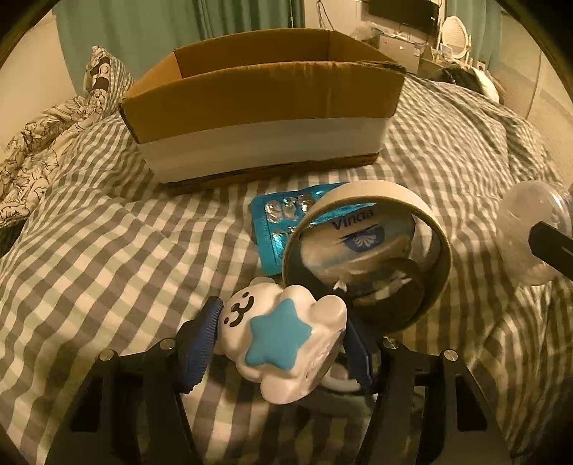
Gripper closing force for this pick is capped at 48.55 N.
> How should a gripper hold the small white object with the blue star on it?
Gently, by its opposite sides
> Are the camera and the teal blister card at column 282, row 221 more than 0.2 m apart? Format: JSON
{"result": false}
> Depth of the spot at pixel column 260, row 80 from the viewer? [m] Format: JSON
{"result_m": 0.107}
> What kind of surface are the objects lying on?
Rumpled, striped fabric
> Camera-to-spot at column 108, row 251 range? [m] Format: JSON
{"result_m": 0.106}
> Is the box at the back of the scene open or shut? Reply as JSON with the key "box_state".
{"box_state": "open"}
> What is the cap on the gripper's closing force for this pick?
The closing force is capped at 48.55 N.
